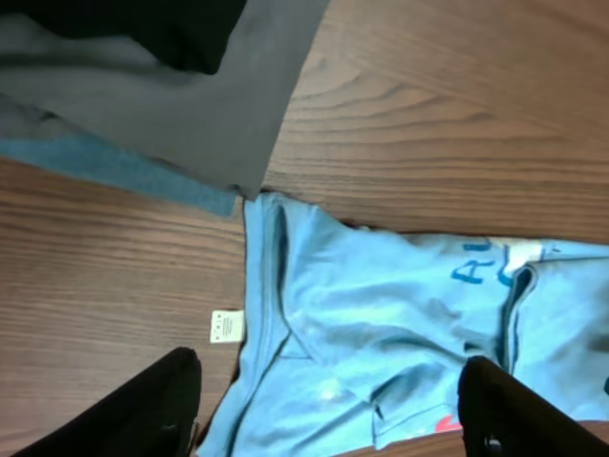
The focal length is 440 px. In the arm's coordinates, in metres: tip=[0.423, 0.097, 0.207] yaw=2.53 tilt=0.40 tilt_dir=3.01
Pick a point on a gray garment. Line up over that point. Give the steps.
Gray garment: at (199, 120)
Where the gripper would land: (223, 192)
Offset right in the picture ≈ -0.014 m
Offset up in the picture ≈ 0.046 m
Picture right, in the arm's axes = (cos(yaw), sin(yaw)) = (cos(2.53), sin(2.53)) = (-0.819, 0.574)
Picture up, in the arm's axes = (-sin(yaw), cos(yaw)) = (-0.574, -0.819)
Move = offset right × picture right + offset up × picture up = -0.014 × (-0.819, 0.574) + 0.046 × (-0.574, -0.819) = (-0.015, -0.046) m
Target = tip + move = (0.423, 0.097) + (-0.015, -0.046) = (0.408, 0.051) m
Distance to move = √((-0.015)² + (-0.046)²) = 0.048 m
Lined up before the move (within 0.02 m)? 0.048 ≥ 0.02, so no
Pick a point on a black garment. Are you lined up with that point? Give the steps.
Black garment: at (175, 11)
Where the gripper would land: (223, 192)
Offset right in the picture ≈ -0.023 m
Offset up in the picture ≈ 0.089 m
Picture right, in the arm's axes = (cos(yaw), sin(yaw)) = (cos(2.53), sin(2.53)) = (-0.819, 0.574)
Picture up, in the arm's axes = (-sin(yaw), cos(yaw)) = (-0.574, -0.819)
Move = offset right × picture right + offset up × picture up = -0.023 × (-0.819, 0.574) + 0.089 × (-0.574, -0.819) = (-0.032, -0.086) m
Target = tip + move = (0.423, 0.097) + (-0.032, -0.086) = (0.391, 0.011) m
Distance to move = √((-0.032)² + (-0.086)²) = 0.092 m
Lined up (within 0.02 m)? 0.092 ≥ 0.02, so no
